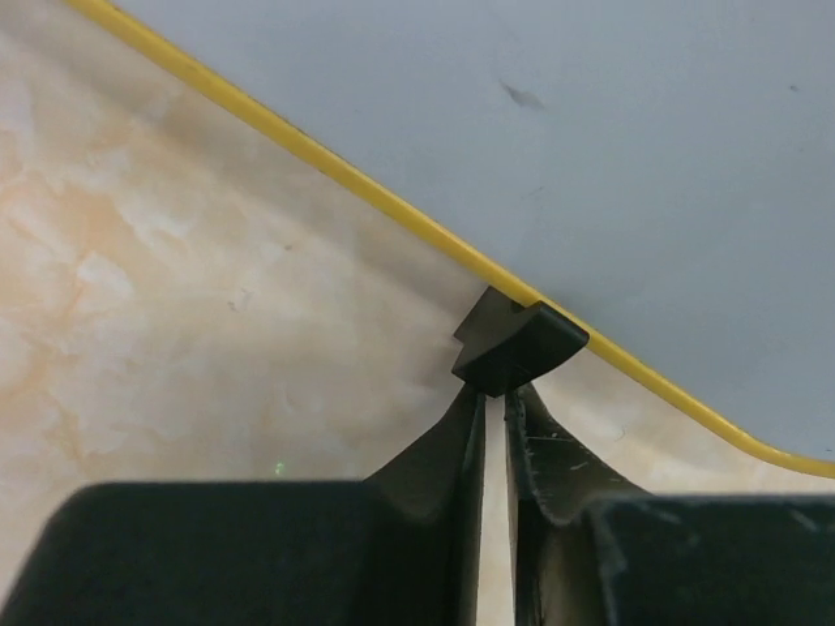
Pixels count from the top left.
Taken left-right from the claw, the whiteboard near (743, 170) is located 6.5cm to the right.
The fingertips would draw even with the whiteboard after a forward move of 4.3cm.
